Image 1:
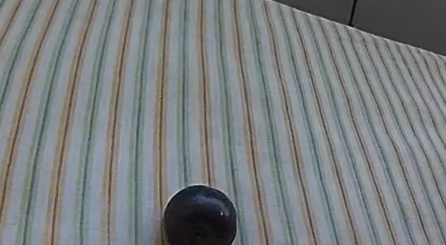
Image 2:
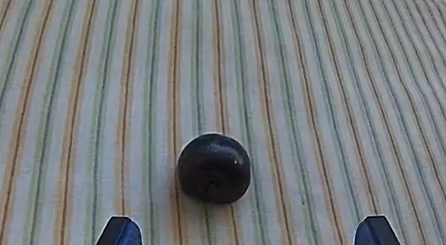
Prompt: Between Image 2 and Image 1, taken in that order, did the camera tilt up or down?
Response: up

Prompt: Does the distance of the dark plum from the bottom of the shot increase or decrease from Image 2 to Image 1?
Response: decrease

